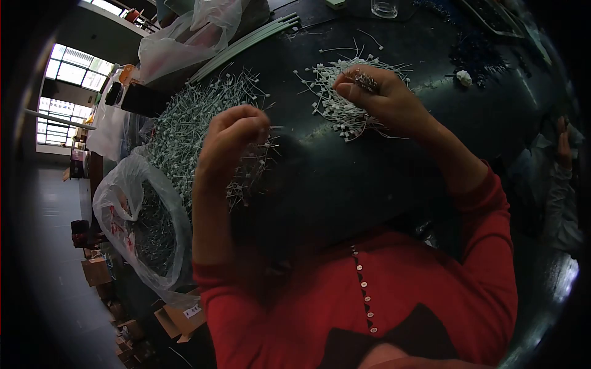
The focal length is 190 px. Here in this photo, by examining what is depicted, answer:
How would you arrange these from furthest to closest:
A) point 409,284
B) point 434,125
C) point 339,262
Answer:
point 339,262, point 409,284, point 434,125

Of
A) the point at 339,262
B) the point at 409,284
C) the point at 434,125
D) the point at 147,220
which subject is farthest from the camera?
the point at 147,220

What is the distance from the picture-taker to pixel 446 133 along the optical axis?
174mm

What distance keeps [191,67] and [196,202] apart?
1.280 feet

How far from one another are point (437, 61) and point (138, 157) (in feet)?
2.201

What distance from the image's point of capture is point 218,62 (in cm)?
36.3

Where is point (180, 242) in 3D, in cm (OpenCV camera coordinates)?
(-25.4, 11.3, 32.1)

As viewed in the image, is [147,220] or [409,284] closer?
[409,284]

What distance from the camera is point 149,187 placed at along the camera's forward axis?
36.5cm

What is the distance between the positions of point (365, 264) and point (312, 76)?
1.120 feet

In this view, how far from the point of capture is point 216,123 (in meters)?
0.210

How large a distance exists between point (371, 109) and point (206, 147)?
0.648 ft

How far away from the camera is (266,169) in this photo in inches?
12.94

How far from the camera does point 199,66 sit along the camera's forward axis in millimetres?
369

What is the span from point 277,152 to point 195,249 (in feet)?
0.717

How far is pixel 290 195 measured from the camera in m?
0.344

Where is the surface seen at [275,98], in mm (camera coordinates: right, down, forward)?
(-52, -172, 330)

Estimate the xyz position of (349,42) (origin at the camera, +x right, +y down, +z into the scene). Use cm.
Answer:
(9.6, -29.9, 29.1)

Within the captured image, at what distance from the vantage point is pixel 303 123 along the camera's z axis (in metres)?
0.314

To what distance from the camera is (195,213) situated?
23.5 centimetres

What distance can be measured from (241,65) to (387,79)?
1.103 ft
